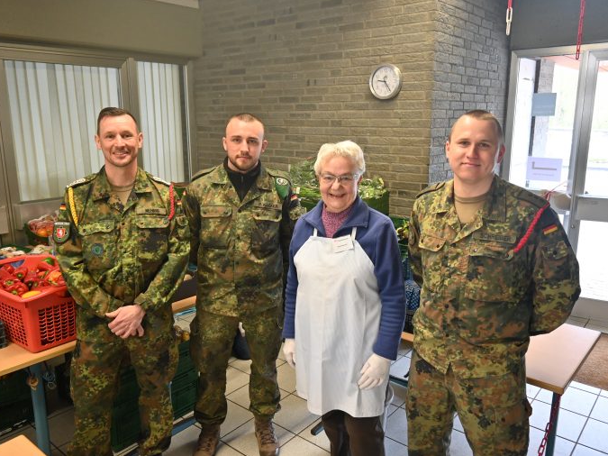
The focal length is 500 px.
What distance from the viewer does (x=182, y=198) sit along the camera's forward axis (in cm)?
266

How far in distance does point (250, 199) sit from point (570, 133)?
351cm

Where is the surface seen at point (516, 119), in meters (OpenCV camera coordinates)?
(2.09, -1.07, 4.96)

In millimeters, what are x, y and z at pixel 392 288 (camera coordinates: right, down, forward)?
(355, 245, 2023)

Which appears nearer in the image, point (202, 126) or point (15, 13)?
point (15, 13)

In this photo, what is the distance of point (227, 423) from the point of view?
10.2ft

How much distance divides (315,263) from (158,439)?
1255mm

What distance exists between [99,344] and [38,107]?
2.97m

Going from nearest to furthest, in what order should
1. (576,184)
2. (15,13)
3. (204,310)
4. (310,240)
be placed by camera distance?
(310,240)
(204,310)
(15,13)
(576,184)

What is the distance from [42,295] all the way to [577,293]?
2209 mm

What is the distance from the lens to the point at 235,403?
3322mm

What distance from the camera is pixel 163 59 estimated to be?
17.2 feet

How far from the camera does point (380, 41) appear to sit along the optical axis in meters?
4.21

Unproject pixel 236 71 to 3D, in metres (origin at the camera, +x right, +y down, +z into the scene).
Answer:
(-0.70, -1.63, 5.23)

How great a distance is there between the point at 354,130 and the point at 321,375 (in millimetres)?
2794

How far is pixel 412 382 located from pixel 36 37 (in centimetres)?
396

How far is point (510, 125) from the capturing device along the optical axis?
4949 millimetres

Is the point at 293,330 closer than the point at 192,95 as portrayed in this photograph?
Yes

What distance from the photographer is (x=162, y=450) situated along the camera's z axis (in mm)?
2607

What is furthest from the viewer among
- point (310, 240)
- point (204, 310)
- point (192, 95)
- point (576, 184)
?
point (192, 95)

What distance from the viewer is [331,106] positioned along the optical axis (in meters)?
4.60

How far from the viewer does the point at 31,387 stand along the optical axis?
2.37 metres

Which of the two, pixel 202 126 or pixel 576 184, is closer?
pixel 576 184
